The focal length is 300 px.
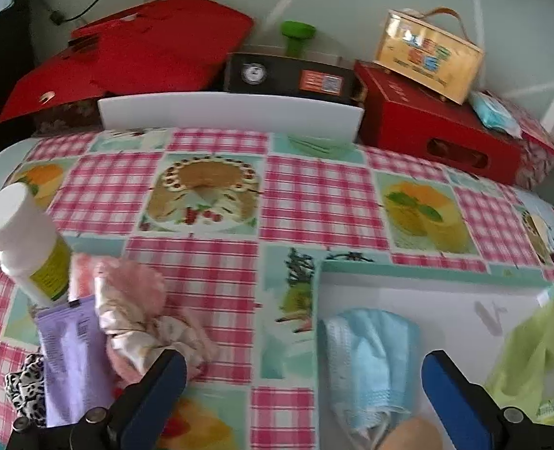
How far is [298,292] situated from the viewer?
0.223 m

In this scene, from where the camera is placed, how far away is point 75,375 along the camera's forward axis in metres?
0.126

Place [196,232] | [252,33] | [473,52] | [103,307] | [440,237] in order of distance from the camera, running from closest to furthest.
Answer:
[103,307], [196,232], [440,237], [473,52], [252,33]

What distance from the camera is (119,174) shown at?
0.296 meters

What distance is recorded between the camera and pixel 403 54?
472 mm

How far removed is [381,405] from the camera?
0.144 meters

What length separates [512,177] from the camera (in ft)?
1.498

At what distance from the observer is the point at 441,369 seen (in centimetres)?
8.0

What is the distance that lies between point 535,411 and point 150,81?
58.5 cm

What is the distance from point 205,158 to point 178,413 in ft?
0.826

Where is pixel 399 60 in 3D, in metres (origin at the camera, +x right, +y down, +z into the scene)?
(0.227, -0.333, 0.483)

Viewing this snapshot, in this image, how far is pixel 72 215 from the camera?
25.7cm

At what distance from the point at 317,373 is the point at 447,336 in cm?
12.0

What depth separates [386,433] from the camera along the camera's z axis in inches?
5.70

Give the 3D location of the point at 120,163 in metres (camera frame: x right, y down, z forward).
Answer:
(-0.182, -0.077, 0.307)

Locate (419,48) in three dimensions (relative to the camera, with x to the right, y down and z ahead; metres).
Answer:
(0.254, -0.347, 0.445)

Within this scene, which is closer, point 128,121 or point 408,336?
point 408,336

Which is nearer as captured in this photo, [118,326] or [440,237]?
[118,326]

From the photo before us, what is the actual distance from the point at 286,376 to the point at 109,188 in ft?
0.841

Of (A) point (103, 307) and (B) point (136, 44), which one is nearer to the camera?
(A) point (103, 307)

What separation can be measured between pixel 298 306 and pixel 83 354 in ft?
0.503

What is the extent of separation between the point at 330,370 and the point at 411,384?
55 millimetres

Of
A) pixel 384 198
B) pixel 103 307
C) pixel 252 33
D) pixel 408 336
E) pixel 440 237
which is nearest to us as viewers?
pixel 103 307
